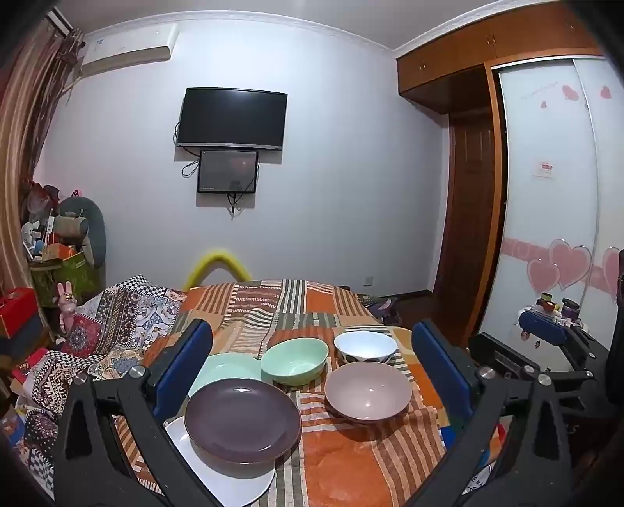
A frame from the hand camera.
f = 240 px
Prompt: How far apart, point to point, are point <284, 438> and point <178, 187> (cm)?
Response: 157.5 cm

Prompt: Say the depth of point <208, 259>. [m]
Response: 1.545 m

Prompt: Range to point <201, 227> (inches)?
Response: 59.6 in

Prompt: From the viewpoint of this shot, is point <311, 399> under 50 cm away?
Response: yes

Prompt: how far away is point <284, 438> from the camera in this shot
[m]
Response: 0.289 m

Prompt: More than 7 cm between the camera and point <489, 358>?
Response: yes

